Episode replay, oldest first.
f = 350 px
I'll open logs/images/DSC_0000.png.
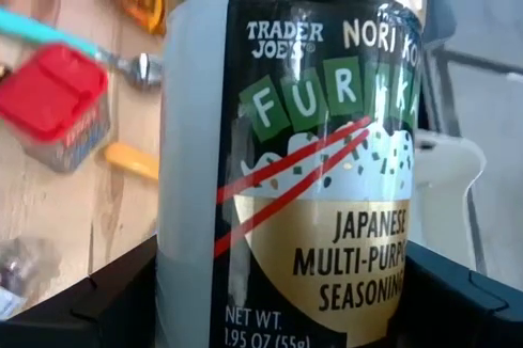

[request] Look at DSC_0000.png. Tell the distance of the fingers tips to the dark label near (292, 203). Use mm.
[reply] 50 millimetres away.
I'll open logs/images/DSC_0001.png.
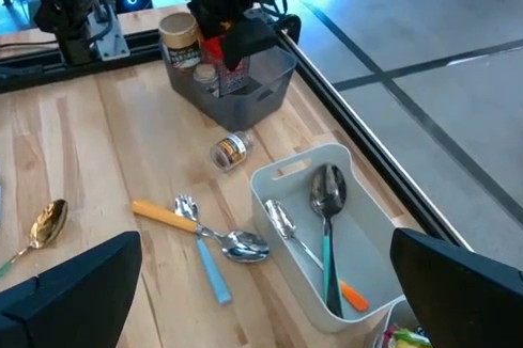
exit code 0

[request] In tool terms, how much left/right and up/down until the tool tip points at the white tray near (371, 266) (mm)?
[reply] Translate 147 millimetres to the right and 183 millimetres down.
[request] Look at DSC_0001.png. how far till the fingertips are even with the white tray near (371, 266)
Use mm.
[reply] About 271 millimetres.
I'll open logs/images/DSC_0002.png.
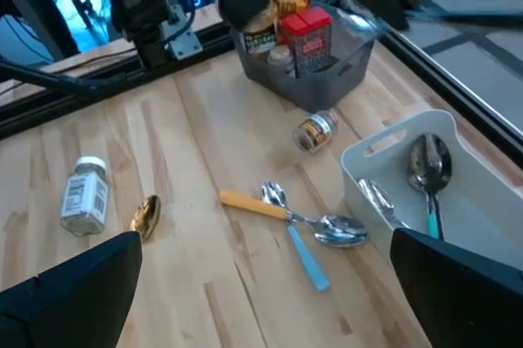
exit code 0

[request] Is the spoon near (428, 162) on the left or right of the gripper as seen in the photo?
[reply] Hmm, right.
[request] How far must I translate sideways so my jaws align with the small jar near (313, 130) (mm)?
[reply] For the small jar near (313, 130): 82 millimetres to the right.
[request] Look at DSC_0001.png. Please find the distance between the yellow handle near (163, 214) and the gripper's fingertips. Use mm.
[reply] Approximately 355 millimetres.
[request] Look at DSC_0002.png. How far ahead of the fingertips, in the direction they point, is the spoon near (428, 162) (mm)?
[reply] 281 millimetres or so.
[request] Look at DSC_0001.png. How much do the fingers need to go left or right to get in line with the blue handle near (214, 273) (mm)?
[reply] Looks like 44 millimetres to the left.
